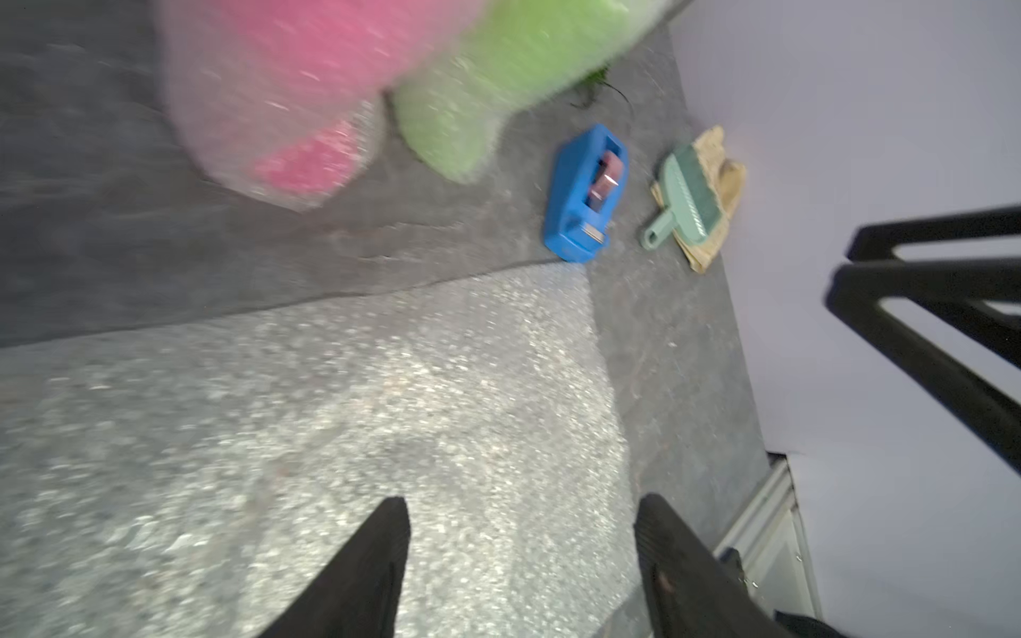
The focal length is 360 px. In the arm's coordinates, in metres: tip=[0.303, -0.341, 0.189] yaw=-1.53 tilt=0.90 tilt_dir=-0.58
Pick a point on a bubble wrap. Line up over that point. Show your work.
Bubble wrap: at (203, 450)
Where the gripper would land: (358, 450)
Gap right in the picture ≈ -0.077 m
Gap up in the picture ≈ 0.004 m
Picture right, in the arm's axes = (cos(yaw), sin(yaw)) = (cos(-1.53), sin(-1.53)) = (0.041, -0.999)
Picture up, in the arm's axes = (-sin(yaw), cos(yaw)) = (0.999, 0.041)
Move = gap right * picture right + gap up * picture up = -0.077 * (0.041, -0.999) + 0.004 * (0.999, 0.041) = (0.001, 0.077) m
New position = tip + move = (0.303, -0.341) + (0.001, 0.077) = (0.304, -0.264) m
Distance to move = sqrt(0.001^2 + 0.077^2) = 0.077 m
Already lined up (within 0.02 m)? 0.077 >= 0.02, so no
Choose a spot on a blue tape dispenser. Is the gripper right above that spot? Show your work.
Blue tape dispenser: at (590, 174)
Where the gripper would land: (358, 450)
Gap right in the picture ≈ 0.169 m
Gap up in the picture ≈ 0.220 m
Picture right, in the arm's axes = (cos(yaw), sin(yaw)) = (cos(-1.53), sin(-1.53)) = (0.041, -0.999)
Picture up, in the arm's axes = (-sin(yaw), cos(yaw)) = (0.999, 0.041)
Move = gap right * picture right + gap up * picture up = 0.169 * (0.041, -0.999) + 0.220 * (0.999, 0.041) = (0.227, -0.160) m
New position = tip + move = (0.303, -0.341) + (0.227, -0.160) = (0.530, -0.501) m
Distance to move = sqrt(0.227^2 + (-0.160)^2) = 0.278 m
Lined up (within 0.02 m)? 0.278 >= 0.02, so no
